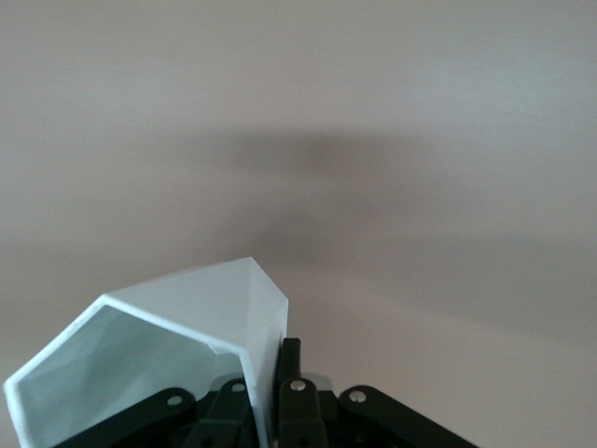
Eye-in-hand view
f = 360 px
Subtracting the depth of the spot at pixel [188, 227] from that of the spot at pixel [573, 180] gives -99 mm.
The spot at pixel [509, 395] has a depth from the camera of 302 mm.
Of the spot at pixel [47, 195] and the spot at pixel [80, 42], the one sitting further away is the spot at pixel [47, 195].
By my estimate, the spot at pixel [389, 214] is 291 mm from the camera.
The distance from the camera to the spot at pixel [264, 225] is 324 mm.
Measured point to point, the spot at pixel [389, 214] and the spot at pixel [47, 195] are 361 mm apart.
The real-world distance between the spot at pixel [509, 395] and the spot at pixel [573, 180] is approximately 183 mm.
